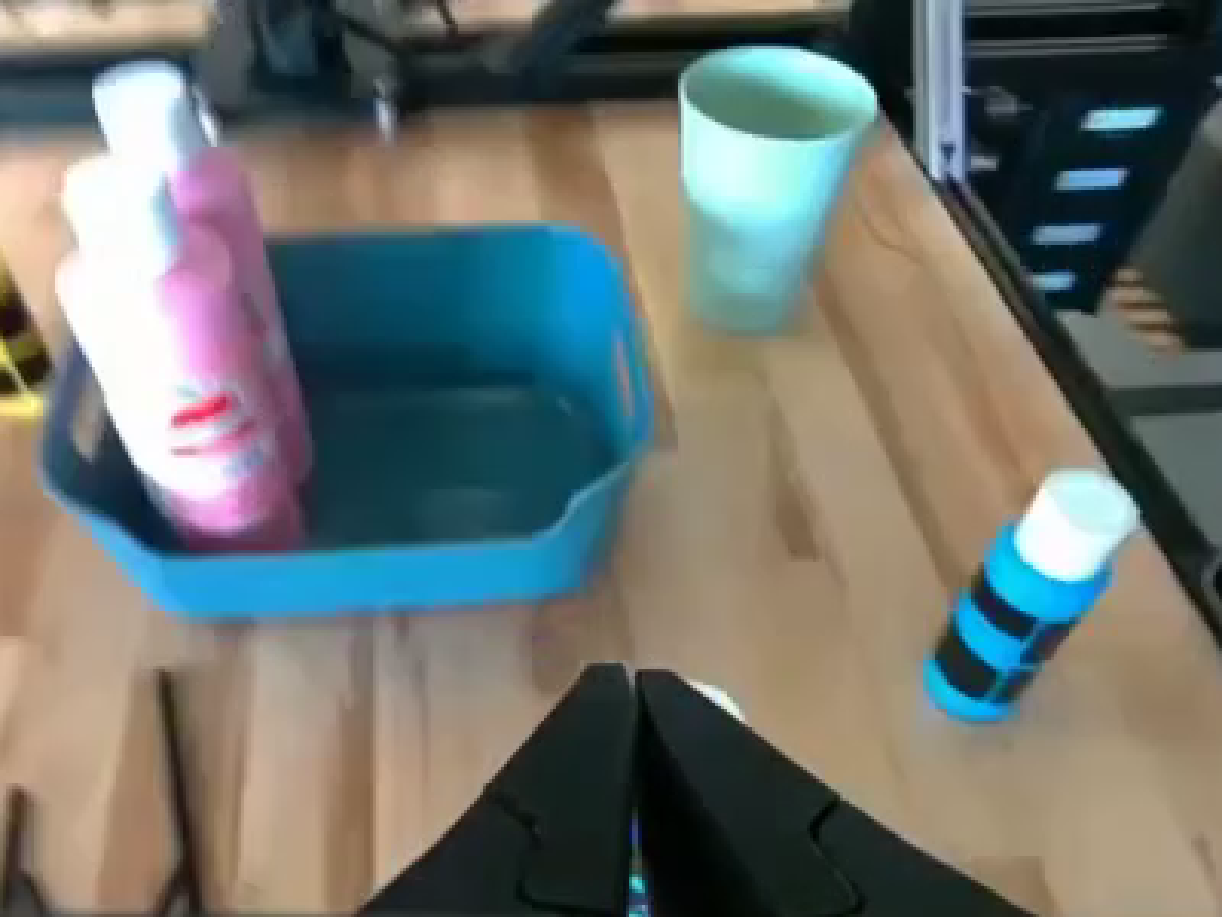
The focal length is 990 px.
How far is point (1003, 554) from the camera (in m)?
0.303
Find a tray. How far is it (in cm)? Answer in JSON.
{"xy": [459, 325], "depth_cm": 42.5}
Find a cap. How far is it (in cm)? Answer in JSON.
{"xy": [1076, 521], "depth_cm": 27.8}
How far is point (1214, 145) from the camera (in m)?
2.236
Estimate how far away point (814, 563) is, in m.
0.394
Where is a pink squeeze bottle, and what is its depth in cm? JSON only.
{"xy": [148, 291], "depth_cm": 27.1}
